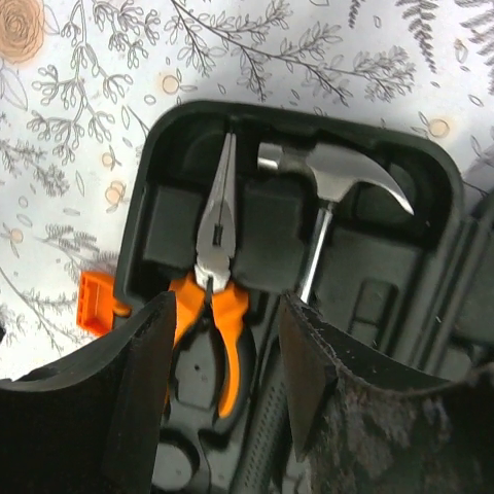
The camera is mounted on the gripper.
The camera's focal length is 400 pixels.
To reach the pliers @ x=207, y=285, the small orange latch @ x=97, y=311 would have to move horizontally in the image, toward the right.
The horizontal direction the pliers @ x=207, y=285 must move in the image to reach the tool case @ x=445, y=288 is right.
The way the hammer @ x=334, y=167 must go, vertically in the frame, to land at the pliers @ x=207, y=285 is down.
